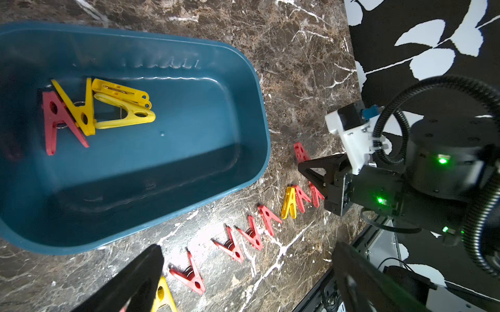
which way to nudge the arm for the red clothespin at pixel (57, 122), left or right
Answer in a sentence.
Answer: To line up with the red clothespin at pixel (57, 122), the gripper must shift left.
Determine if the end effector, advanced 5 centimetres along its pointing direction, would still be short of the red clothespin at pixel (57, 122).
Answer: Yes.
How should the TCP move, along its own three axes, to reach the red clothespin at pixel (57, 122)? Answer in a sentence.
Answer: In gripper coordinates, the offset from the fingertips to the red clothespin at pixel (57, 122) is 18.3 centimetres left, 3.5 centimetres up and 10.2 centimetres forward.
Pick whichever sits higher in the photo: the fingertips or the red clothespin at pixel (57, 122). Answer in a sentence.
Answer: The red clothespin at pixel (57, 122) is higher in the photo.
